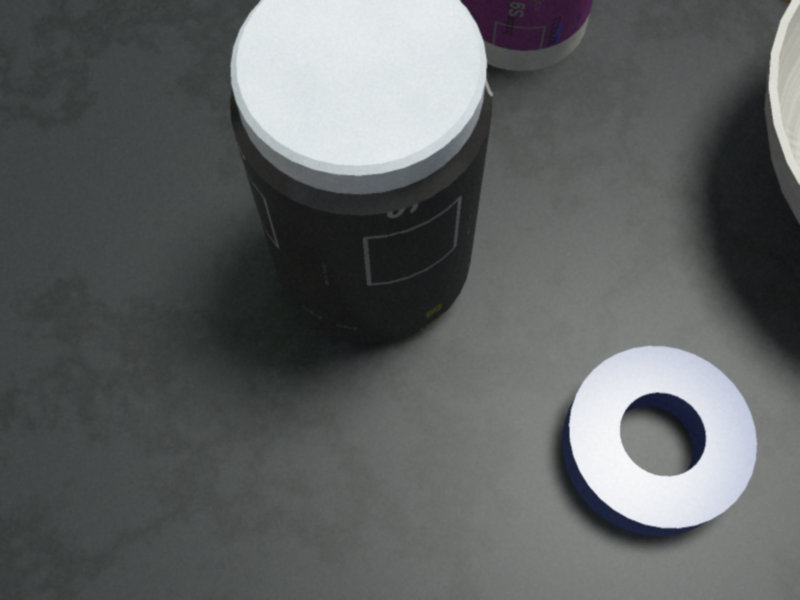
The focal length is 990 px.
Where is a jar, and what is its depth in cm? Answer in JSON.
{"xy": [364, 155], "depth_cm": 27.5}
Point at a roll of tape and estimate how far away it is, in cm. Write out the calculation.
Pixel: (700, 414)
Edge pixels: (590, 373), (725, 508)
Apparent size = √((725 − 590)² + (508 − 373)²) = 191 px
Real size ≈ 6.8 cm
Depth = focal length × real size ÷ apparent size = 990 × 6.8 ÷ 191 = 35.2 cm
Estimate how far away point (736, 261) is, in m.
0.412
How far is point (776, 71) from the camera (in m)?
0.368
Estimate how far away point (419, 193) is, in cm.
29.1
